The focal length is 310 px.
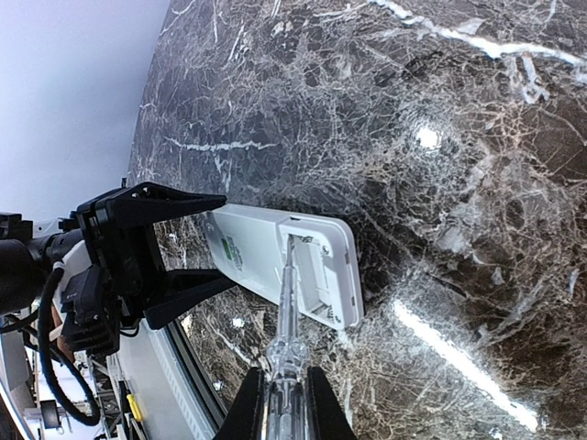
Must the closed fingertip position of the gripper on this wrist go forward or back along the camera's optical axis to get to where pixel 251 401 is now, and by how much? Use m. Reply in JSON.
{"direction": "back", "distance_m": 0.024}

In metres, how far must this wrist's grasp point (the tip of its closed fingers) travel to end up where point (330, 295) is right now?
0.054

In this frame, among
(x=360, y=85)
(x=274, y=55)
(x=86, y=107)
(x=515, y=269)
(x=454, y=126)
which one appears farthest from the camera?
(x=86, y=107)

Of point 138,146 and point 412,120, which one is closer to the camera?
point 412,120

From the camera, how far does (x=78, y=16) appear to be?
0.465 metres

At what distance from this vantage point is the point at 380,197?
0.147 metres

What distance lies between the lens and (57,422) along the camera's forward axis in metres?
2.149

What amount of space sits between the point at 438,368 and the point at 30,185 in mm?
815

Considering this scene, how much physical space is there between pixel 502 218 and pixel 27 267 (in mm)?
286

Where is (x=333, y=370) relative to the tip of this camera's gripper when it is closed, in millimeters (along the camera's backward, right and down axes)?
(-72, 27, 34)

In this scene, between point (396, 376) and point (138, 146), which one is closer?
point (396, 376)

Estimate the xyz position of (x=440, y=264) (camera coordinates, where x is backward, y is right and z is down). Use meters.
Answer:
(-0.121, 0.066, 0.018)

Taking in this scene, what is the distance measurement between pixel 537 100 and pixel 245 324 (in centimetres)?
23.5

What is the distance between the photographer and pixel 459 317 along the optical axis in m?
0.112

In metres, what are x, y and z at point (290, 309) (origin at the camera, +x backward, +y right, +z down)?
(-0.112, 0.002, 0.032)

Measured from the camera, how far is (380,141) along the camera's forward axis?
147mm

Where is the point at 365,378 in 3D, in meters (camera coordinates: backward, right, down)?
(-0.147, 0.042, 0.082)

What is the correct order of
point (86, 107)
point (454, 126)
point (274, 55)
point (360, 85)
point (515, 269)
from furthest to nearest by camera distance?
point (86, 107), point (274, 55), point (360, 85), point (454, 126), point (515, 269)

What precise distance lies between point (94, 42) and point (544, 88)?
737 mm

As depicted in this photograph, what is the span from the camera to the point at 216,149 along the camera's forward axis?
0.285 m

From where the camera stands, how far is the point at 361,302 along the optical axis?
0.462ft

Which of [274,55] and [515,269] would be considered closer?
[515,269]

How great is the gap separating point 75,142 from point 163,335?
19.29 inches

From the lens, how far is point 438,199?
0.402ft

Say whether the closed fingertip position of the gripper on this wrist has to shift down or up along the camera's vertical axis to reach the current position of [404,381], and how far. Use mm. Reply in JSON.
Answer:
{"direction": "down", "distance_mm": 25}

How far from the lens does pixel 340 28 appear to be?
166mm

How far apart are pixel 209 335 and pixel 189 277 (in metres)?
0.081
